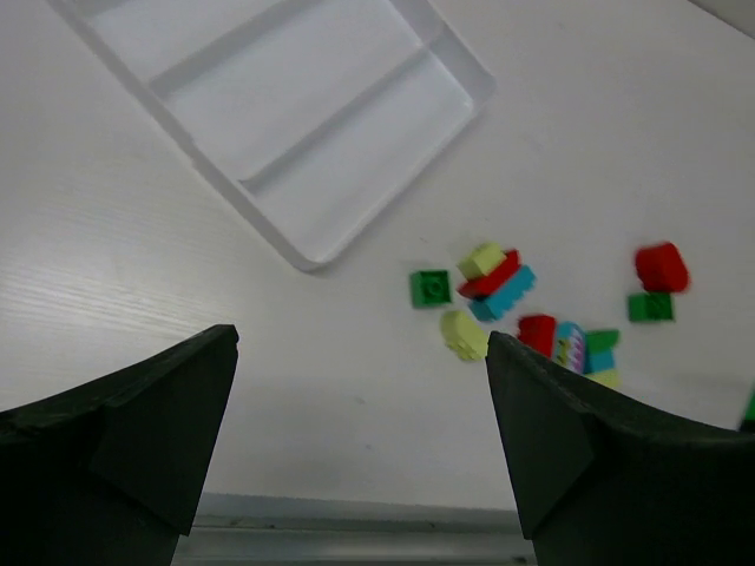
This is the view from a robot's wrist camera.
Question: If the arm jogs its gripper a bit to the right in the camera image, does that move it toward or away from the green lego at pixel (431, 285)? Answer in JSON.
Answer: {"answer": "toward"}

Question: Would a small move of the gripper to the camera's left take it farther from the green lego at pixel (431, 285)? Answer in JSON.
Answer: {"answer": "yes"}

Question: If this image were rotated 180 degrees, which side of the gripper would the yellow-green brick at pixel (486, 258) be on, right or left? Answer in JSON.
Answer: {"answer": "left"}

